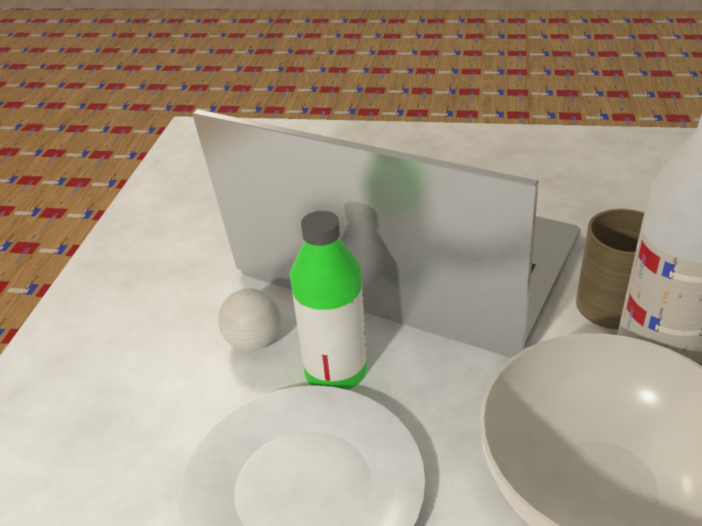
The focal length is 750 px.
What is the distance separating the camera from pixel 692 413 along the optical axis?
1.916ft

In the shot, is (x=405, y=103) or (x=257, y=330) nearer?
(x=257, y=330)

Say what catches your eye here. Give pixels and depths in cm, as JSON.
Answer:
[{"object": "bottle", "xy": [329, 305], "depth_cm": 60.5}, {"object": "ball", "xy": [249, 319], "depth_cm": 68.0}, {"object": "laptop", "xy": [397, 226], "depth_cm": 64.4}]

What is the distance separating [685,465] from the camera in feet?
1.881

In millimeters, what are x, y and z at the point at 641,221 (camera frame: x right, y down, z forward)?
(274, -39, 704)

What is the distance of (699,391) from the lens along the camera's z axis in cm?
58.0

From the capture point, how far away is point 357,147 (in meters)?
0.606

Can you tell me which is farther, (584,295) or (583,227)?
(583,227)

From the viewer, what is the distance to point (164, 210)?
91.8cm

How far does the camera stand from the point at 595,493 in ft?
1.867

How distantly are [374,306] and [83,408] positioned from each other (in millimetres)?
285

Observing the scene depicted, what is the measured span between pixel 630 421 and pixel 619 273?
135 millimetres

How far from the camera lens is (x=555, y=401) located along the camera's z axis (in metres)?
0.619

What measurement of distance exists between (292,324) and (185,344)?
10.6 cm

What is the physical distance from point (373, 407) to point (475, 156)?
1.479 ft

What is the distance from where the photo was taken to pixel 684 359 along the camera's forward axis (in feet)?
1.912

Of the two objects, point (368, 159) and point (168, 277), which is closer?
point (368, 159)

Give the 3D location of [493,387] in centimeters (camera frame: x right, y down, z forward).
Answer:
(11.0, 9.7, 57.8)
